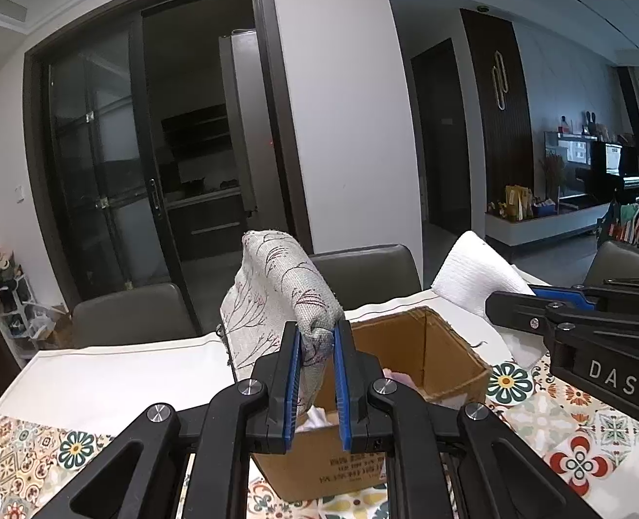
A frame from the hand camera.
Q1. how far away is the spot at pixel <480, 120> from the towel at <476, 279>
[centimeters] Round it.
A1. I'd say 264 centimeters.

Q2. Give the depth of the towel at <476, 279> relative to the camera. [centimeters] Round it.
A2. 14 centimeters or so.

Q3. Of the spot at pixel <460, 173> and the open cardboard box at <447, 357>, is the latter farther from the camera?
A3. no

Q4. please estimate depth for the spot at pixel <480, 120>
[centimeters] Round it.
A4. The camera is 211 centimeters from the spot at pixel <480, 120>.

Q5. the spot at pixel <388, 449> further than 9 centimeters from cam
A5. no

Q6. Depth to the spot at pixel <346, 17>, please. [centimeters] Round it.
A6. About 109 centimeters from the camera.

